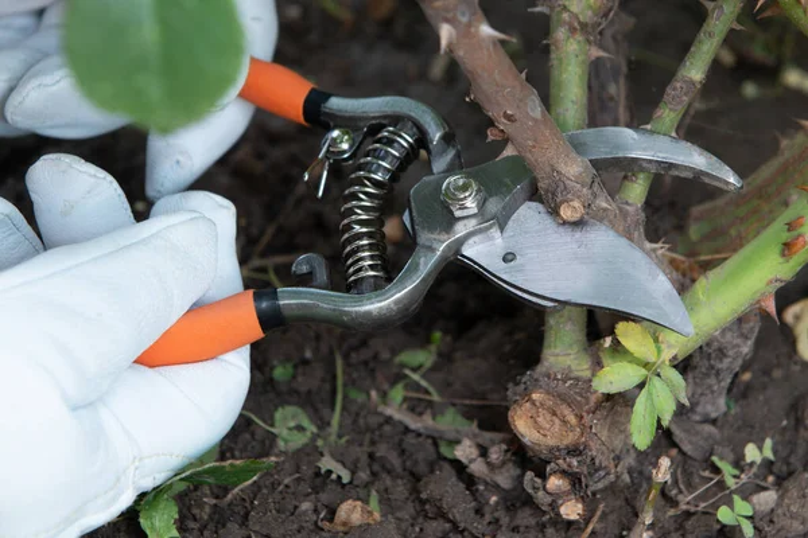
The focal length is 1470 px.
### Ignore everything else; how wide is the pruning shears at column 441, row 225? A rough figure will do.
about 50 millimeters

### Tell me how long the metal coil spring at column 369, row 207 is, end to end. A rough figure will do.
about 44 millimeters

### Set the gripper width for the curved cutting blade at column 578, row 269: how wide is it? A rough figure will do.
about 20 millimeters

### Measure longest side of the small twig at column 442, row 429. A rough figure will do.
about 37 millimeters

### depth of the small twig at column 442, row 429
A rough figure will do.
about 412 millimeters

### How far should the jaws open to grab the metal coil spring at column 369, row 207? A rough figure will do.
about 10 millimeters

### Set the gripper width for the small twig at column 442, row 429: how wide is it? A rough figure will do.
about 3 millimeters

